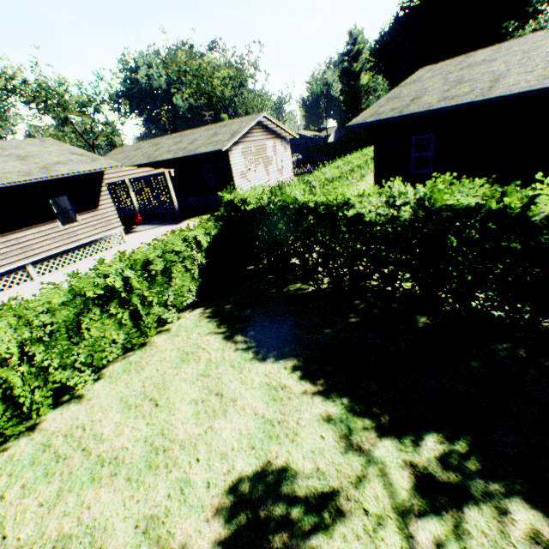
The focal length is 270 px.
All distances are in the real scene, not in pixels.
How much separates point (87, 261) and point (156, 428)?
1372 cm

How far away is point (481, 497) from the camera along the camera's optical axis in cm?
335

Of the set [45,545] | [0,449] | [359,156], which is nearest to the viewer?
[45,545]

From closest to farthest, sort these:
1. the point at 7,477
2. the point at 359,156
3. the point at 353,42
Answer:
the point at 7,477 → the point at 359,156 → the point at 353,42

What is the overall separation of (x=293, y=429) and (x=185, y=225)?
17.7m

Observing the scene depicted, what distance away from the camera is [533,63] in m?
9.52

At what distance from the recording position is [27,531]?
3779 millimetres

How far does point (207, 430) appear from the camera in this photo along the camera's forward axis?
15.6 feet

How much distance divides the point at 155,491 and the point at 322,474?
2420mm

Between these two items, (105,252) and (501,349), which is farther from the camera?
(105,252)

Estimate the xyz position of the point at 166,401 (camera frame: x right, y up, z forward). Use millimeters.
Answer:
(-2142, -2517, 5461)

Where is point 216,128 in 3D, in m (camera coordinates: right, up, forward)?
(-5.17, 13.07, 24.53)

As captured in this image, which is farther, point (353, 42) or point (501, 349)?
point (353, 42)

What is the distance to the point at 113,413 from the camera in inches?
213

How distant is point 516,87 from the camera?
8664mm

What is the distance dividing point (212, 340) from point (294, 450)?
355 centimetres

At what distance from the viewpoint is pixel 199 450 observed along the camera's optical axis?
4430 millimetres

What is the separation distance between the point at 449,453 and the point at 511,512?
2.52 ft

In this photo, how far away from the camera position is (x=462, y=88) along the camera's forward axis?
34.6ft

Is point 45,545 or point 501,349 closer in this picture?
point 45,545

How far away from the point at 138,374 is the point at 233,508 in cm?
378

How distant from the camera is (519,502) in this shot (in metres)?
3.25

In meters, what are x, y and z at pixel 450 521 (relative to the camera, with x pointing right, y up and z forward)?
(2.05, -2.87, 3.19)
